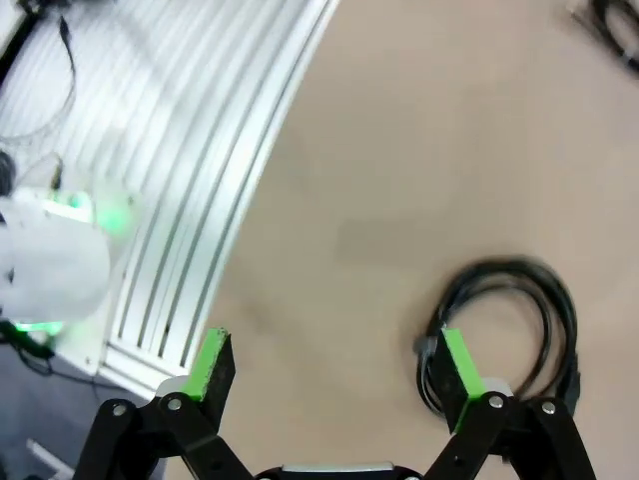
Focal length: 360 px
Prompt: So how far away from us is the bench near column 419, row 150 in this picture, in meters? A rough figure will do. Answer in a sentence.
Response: I'd say 0.25 metres.

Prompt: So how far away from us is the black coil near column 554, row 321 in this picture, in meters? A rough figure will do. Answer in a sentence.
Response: I'd say 0.24 metres.

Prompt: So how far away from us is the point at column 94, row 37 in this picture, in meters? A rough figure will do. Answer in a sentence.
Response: I'd say 0.41 metres.

